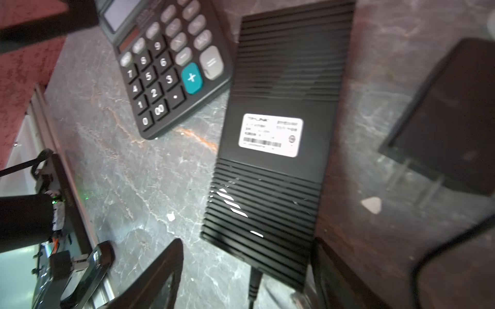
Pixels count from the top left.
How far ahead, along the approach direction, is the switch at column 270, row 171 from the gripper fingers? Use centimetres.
About 2.1 centimetres.
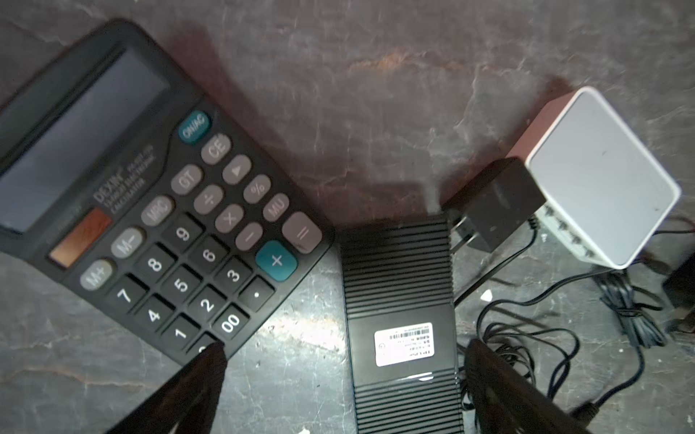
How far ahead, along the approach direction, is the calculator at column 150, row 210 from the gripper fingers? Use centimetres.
About 5.4 centimetres.
